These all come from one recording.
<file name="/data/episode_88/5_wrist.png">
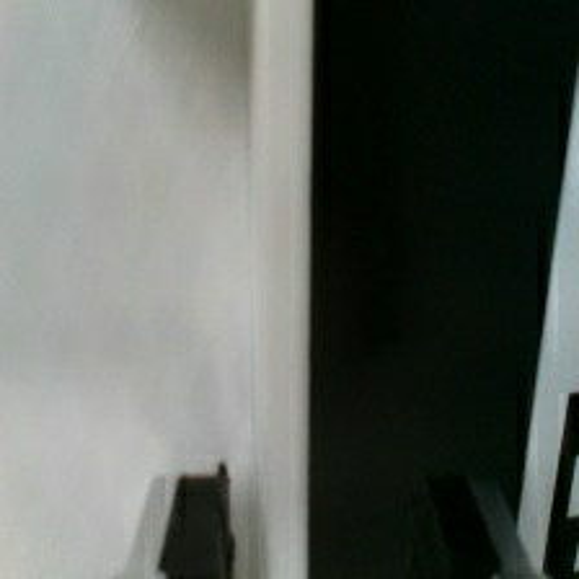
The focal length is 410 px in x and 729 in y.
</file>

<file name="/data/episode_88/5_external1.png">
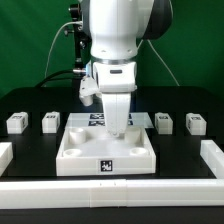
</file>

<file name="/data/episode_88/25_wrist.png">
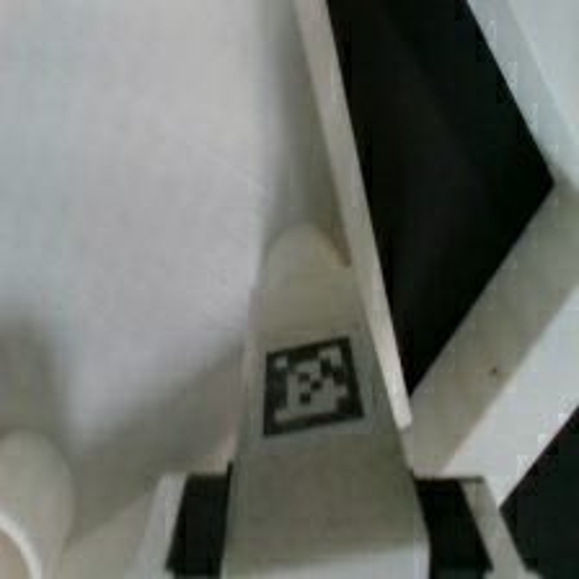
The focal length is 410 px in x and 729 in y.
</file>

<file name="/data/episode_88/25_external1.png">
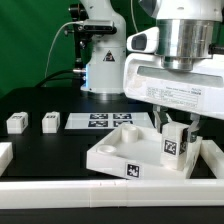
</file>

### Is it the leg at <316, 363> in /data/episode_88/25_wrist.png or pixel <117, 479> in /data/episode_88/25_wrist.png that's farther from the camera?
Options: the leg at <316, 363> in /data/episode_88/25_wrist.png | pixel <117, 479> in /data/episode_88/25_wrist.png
pixel <117, 479> in /data/episode_88/25_wrist.png

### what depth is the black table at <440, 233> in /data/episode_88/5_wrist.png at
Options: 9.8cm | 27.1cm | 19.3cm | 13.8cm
9.8cm

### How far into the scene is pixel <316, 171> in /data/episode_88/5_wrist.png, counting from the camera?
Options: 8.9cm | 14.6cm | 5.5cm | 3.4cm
8.9cm

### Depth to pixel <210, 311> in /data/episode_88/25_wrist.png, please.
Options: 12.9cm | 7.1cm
12.9cm

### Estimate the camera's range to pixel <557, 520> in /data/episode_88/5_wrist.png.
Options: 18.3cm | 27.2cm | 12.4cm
12.4cm

